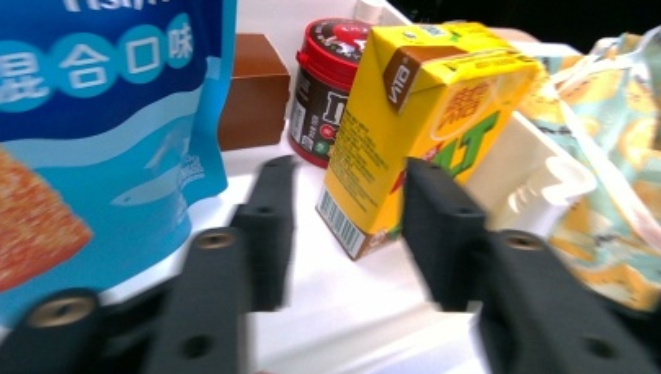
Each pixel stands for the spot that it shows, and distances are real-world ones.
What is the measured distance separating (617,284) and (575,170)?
0.243ft

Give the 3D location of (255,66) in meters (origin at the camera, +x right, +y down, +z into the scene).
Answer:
(-0.043, -0.069, 0.201)

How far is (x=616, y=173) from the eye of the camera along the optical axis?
6.07 inches

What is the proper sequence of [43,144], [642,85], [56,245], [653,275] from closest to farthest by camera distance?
1. [43,144]
2. [56,245]
3. [653,275]
4. [642,85]

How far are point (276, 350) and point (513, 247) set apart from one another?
11.4 centimetres

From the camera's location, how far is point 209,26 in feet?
0.42

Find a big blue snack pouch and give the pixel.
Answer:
(85, 113)

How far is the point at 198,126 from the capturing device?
0.15m

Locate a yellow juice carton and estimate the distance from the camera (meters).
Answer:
[421,113], 0.128 meters

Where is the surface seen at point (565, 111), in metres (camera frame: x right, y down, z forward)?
(0.119, -0.038, 0.179)

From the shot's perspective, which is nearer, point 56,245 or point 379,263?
point 56,245

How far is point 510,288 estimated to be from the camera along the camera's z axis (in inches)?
2.51

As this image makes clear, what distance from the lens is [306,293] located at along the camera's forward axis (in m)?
0.17

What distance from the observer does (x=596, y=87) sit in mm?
196

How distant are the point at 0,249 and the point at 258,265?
0.09 metres

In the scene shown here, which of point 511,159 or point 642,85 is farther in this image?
point 642,85

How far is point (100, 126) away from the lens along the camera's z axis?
0.10 metres

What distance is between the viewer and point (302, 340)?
0.510 feet

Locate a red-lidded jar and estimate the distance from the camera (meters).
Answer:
[332, 87], 0.194 meters

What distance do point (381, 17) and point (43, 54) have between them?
0.687 ft

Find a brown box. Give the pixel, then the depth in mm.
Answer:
[253, 87], 199 mm
